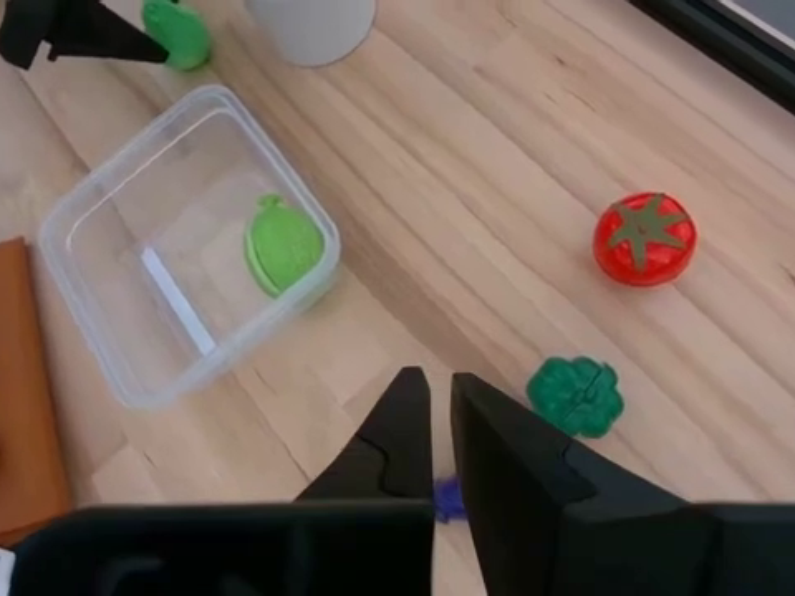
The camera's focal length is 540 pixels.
To hold on to the dark green toy at x=575, y=398 for as long as possible while panning, which way should the camera go, right or left?
[A] right [B] left
[A]

If you slide a sheet of paper up over the printed photo from its bottom edge, which of the dark green toy at x=575, y=398 or the red tomato at x=645, y=237 gets hidden first?
[A] the dark green toy [B] the red tomato
[A]

